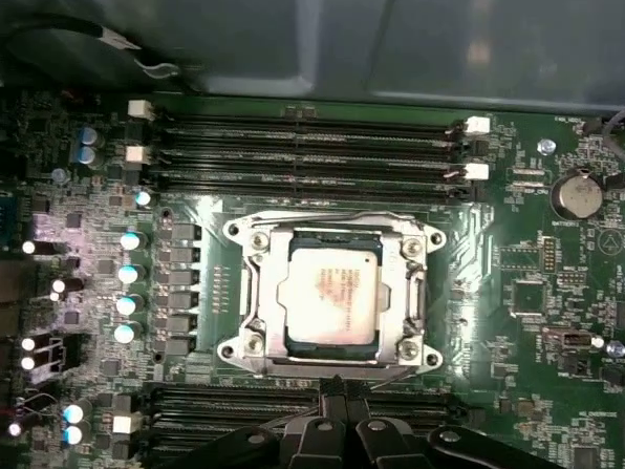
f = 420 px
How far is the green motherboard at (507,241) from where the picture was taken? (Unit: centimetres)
Its depth is about 19.4 cm.
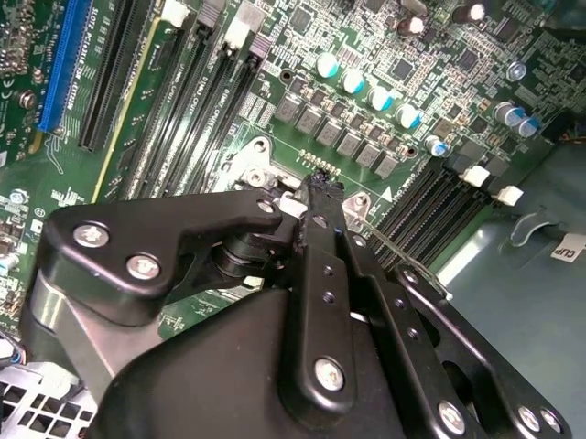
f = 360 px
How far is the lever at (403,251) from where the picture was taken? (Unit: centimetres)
Its depth is about 19.3 cm.
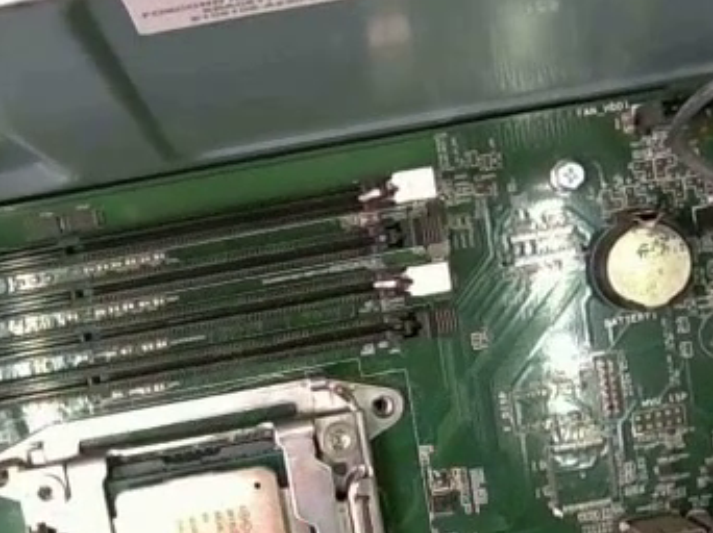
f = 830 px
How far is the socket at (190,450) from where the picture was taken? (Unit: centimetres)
Its depth is about 19.0 cm.
